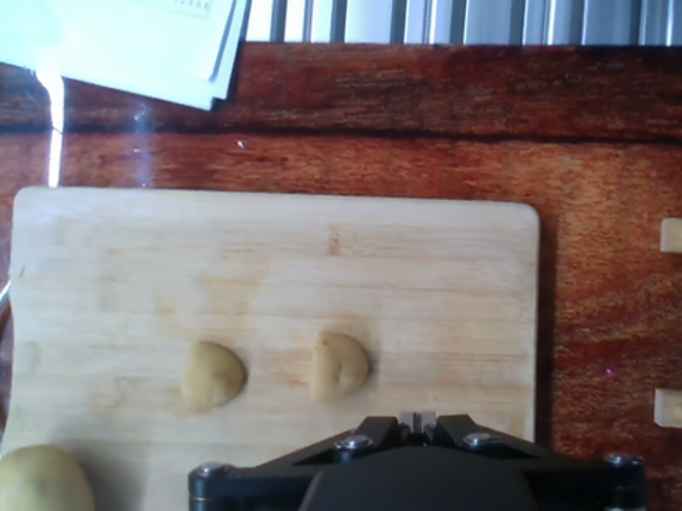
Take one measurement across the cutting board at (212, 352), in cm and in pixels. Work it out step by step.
Real size ≈ 32.8 cm
Opposite edges: (14, 347), (532, 361)
Size in the image = sqrt((532 - 14)^2 + (361 - 347)^2) = 518 px
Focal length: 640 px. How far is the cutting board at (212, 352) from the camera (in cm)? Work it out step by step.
Distance = focal length * real size / size in the image = 640 * 32.8 / 518 = 40.5 cm
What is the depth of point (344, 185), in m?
0.43
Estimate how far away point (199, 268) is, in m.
0.41
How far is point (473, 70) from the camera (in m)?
0.43
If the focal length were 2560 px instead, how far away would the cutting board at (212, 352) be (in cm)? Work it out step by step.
Distance = focal length * real size / size in the image = 2560 * 32.8 / 518 = 162.1 cm
